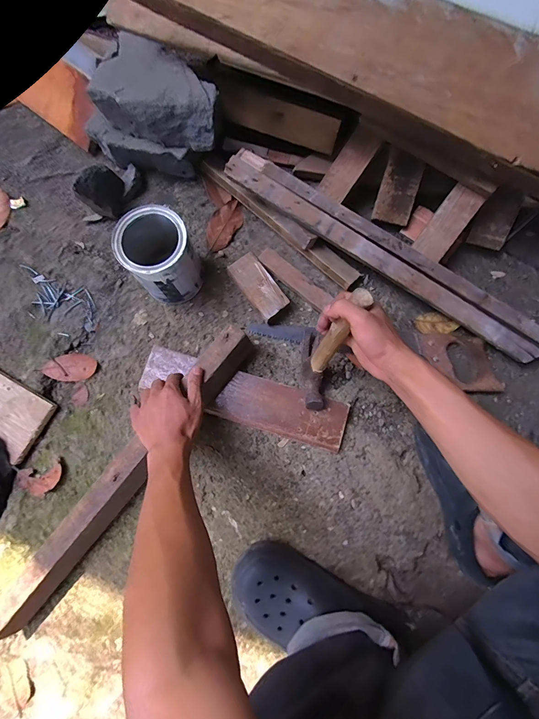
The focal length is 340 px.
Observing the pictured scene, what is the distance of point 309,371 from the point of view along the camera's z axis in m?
0.564

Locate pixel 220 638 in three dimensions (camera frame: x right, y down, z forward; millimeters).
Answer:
(-34, 194, 237)

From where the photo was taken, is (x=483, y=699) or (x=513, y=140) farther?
(x=513, y=140)

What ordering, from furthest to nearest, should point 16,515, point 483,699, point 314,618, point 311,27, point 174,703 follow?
point 16,515
point 311,27
point 314,618
point 483,699
point 174,703

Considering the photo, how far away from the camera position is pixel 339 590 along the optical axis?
487mm

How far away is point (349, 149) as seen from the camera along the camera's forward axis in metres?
0.564

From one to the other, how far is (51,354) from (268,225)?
0.451m

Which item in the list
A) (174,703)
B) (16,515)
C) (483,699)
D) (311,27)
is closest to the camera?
(174,703)

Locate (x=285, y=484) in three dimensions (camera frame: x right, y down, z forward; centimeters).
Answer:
(2.7, 20.7, 56.7)

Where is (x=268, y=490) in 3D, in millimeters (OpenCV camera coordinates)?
(-2, 216, 564)

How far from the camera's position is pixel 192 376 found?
509mm

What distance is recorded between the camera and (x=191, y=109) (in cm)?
52.3

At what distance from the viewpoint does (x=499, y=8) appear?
482mm

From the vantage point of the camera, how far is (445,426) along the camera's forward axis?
14.08 inches

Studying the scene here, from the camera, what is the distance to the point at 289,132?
0.600 meters

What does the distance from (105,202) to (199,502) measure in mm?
542

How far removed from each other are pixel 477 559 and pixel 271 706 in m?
0.354

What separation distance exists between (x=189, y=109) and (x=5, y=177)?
412 millimetres

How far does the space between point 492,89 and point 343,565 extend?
2.457 ft

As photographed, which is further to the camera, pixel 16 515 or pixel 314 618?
pixel 16 515

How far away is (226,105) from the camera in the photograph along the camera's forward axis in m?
0.602

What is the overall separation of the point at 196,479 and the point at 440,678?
38.8 cm

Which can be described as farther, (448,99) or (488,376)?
(488,376)
